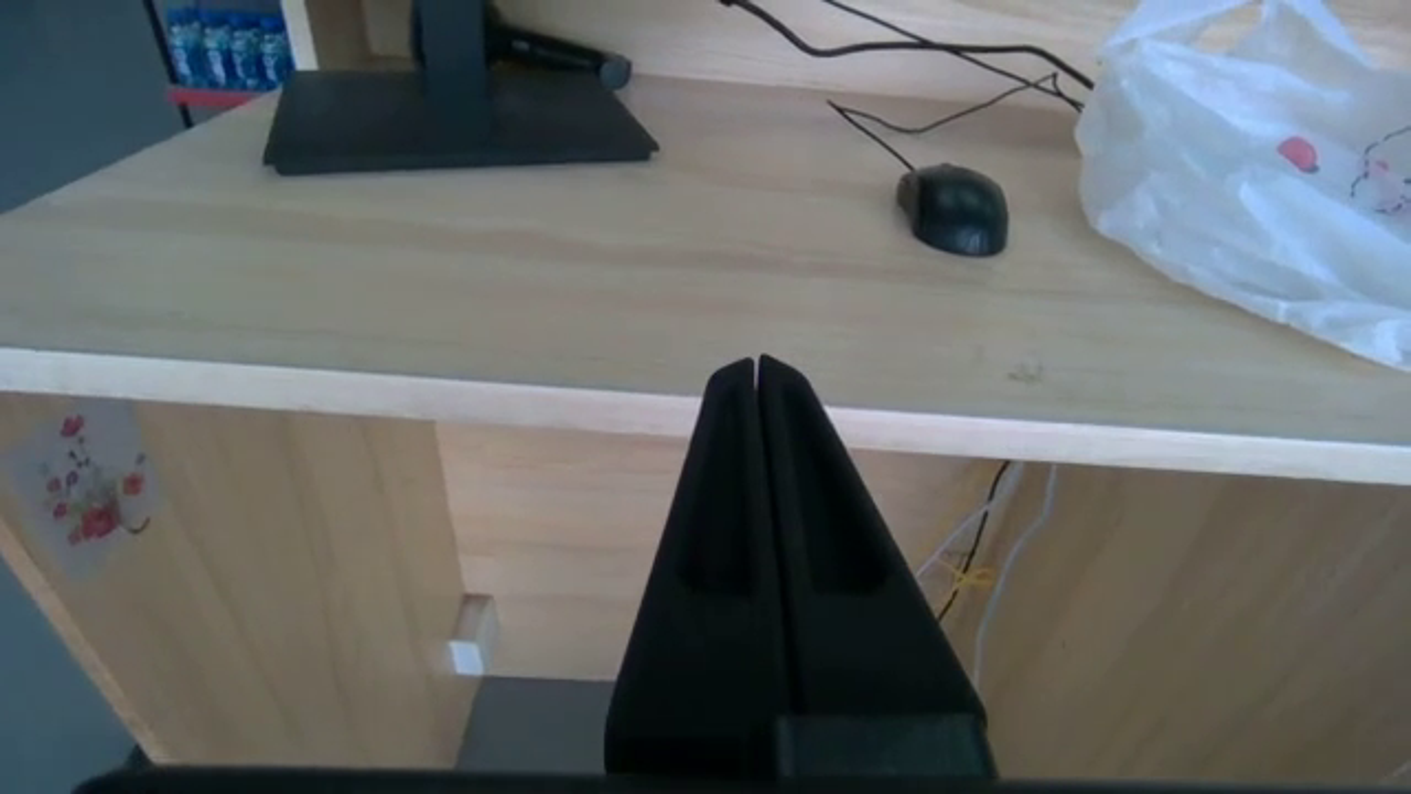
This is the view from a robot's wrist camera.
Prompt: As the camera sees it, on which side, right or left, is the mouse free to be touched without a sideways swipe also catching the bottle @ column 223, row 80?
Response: right

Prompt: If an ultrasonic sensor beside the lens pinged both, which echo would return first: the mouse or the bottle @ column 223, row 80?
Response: the mouse

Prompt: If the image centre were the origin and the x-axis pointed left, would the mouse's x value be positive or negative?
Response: negative

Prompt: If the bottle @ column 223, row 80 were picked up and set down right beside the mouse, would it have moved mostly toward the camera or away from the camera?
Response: toward the camera

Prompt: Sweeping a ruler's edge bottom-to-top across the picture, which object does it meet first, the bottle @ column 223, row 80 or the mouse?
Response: the mouse

